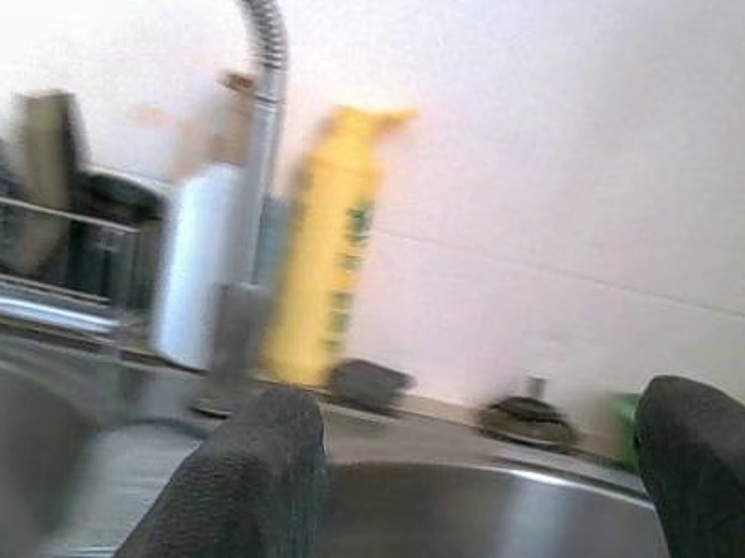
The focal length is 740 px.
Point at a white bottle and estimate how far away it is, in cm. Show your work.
Position in the image: (205, 253)
Endpoints: (189, 367), (236, 75)
Size in the image = √((236 − 189)² + (367 − 75)²) = 296 px
Physical size ≈ 18.8 cm
Depth = focal length × physical size ÷ size in the image = 740 × 18.8 ÷ 296 = 47.0 cm
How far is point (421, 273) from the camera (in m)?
0.551
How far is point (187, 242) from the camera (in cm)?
46.5
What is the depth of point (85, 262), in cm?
46.9
